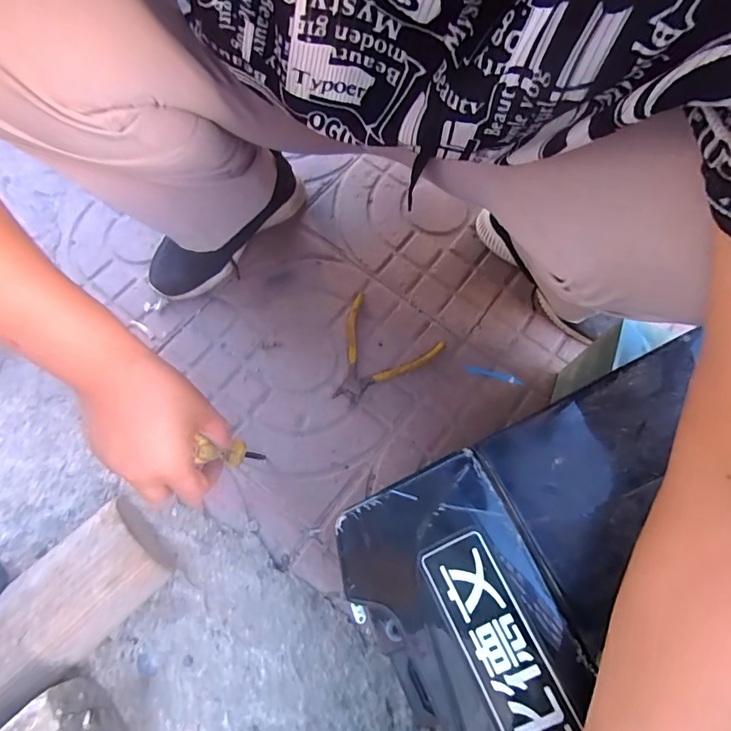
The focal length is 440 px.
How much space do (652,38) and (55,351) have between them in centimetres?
33.0

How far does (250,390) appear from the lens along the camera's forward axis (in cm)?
54.9

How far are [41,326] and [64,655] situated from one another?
31.5cm

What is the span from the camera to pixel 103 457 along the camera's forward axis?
0.32 m

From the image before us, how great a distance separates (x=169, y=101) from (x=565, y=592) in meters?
0.43

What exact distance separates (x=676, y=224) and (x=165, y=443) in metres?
0.33

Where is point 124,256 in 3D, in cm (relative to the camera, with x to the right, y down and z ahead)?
(-33.6, -15.2, 61.6)

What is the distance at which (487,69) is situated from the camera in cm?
17.9

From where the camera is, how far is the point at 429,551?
1.037 feet

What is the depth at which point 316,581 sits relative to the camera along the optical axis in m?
0.48

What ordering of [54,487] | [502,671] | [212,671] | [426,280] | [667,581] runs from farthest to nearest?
[426,280], [54,487], [212,671], [502,671], [667,581]

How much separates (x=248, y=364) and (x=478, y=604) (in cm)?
38.0

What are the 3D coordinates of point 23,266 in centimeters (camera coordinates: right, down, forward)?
(-19.6, -5.7, 25.4)

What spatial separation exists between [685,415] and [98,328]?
0.34 meters

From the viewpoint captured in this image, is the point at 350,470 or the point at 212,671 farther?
the point at 350,470

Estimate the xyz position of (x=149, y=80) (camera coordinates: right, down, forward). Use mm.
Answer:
(-139, -184, 283)

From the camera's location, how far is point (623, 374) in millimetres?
327

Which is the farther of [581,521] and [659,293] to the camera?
[581,521]

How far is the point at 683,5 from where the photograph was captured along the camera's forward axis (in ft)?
0.44

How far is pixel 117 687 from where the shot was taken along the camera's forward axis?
413 mm

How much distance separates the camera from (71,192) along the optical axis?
651 millimetres

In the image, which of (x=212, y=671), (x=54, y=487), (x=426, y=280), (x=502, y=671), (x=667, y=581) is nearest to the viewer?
(x=667, y=581)

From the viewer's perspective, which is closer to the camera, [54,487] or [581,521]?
[581,521]
